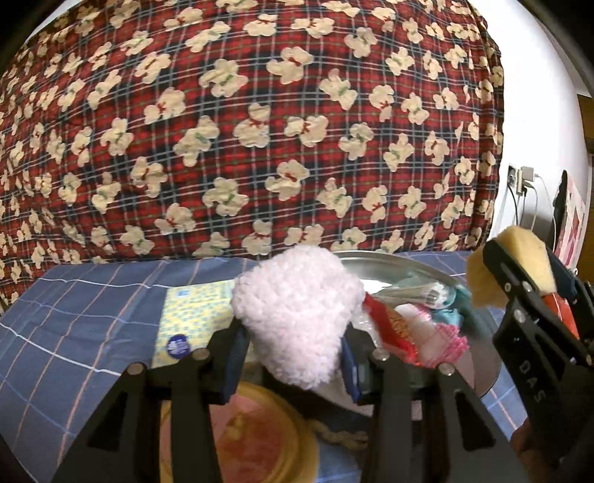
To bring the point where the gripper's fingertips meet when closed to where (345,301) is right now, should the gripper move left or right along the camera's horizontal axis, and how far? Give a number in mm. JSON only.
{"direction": "right", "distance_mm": 25}

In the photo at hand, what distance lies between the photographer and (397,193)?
43.4cm

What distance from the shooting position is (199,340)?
0.574ft

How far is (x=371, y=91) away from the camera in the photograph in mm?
328

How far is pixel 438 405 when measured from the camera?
0.050 m

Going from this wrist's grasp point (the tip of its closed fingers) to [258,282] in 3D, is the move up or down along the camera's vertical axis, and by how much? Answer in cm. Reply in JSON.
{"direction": "up", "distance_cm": 2.2}

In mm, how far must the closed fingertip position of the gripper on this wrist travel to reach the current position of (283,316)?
42

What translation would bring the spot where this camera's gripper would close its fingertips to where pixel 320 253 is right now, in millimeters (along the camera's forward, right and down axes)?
(-5, 17, -35)

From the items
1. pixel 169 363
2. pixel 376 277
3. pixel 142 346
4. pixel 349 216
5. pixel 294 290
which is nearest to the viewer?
pixel 294 290

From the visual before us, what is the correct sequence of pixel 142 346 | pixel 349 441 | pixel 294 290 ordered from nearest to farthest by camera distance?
1. pixel 294 290
2. pixel 349 441
3. pixel 142 346

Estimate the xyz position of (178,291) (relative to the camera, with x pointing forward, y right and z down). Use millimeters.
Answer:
(239, -130, 43)

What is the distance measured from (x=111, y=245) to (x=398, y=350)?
0.523 metres

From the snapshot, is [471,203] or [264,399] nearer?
[264,399]

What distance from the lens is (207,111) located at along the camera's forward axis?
0.963 ft

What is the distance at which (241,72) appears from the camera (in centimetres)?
27.2

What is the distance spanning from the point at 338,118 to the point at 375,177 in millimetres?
140

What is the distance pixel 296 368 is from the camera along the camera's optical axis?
8.1cm

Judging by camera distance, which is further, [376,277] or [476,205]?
[476,205]

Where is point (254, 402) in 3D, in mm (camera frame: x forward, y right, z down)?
(127, -24, 99)

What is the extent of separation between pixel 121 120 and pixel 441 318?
0.584 meters

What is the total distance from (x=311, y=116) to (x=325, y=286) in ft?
1.121

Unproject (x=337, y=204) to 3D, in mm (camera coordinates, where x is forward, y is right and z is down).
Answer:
(429, 92, -96)

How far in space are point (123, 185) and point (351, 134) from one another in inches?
16.81

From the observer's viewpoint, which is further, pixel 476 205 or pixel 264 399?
pixel 476 205

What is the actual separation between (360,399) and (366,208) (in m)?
0.426

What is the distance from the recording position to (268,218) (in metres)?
0.410

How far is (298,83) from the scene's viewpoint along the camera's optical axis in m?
0.299
